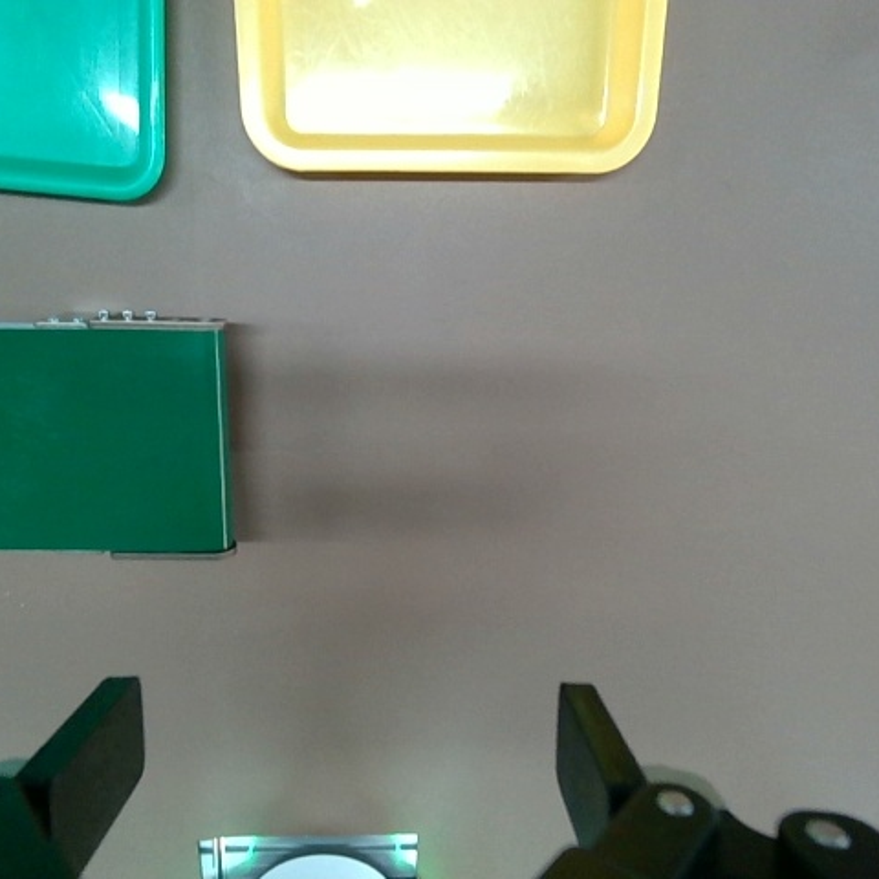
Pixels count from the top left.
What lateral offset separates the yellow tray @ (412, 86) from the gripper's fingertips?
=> right by 20 millimeters
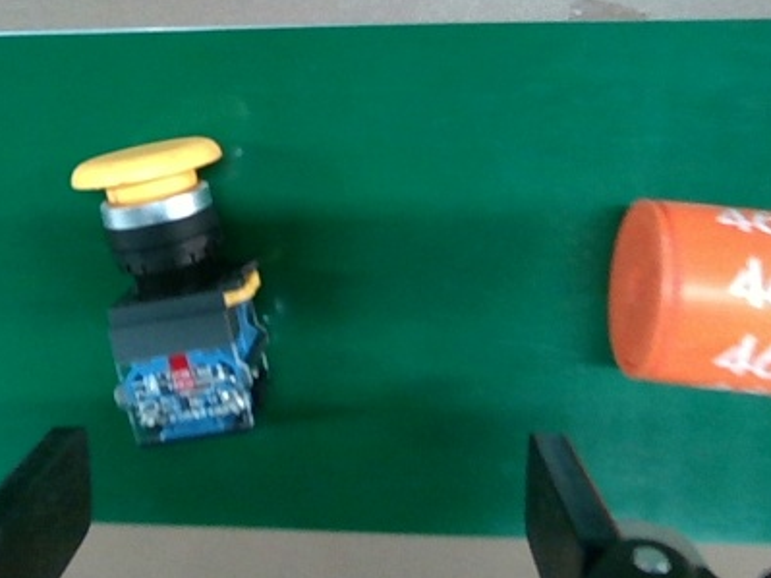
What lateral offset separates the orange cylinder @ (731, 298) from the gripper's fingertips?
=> right by 93 millimeters
